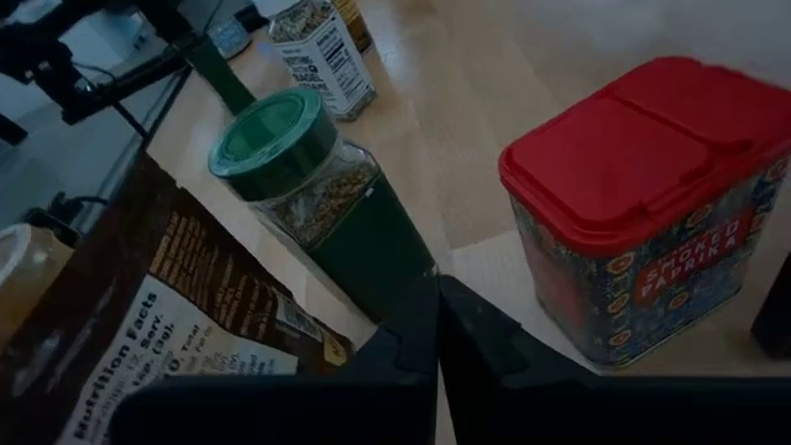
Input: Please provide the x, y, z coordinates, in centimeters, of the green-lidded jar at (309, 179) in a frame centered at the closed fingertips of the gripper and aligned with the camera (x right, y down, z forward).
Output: -3.9, -3.2, 2.0
